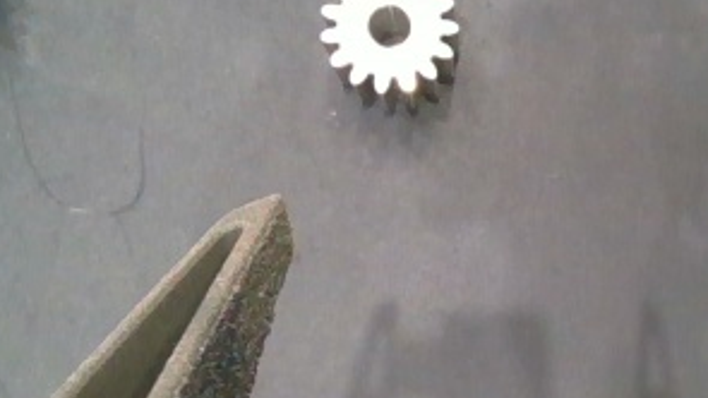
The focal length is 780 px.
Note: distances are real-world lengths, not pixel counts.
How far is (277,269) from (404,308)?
0.19 metres

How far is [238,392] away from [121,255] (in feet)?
0.75

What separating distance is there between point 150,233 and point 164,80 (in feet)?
0.20

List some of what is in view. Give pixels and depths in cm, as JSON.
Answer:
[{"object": "larger gear", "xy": [390, 32], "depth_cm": 30.9}]

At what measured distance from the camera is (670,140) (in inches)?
11.98

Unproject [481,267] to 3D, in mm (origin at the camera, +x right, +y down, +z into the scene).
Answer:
(51, 27, 309)

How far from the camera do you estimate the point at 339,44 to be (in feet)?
0.98

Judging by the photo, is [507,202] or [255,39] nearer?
[507,202]

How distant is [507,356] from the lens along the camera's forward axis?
303 mm

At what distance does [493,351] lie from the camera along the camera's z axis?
30.4cm

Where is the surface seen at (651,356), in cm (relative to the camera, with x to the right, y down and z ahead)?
(11.9, 6.3, 29.4)

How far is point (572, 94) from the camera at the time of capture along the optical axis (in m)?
0.31

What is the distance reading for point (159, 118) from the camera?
1.095 ft

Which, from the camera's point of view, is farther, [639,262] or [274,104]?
[274,104]

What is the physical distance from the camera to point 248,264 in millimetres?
115

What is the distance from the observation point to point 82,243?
0.33 meters

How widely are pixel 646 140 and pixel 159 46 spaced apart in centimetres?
19.9
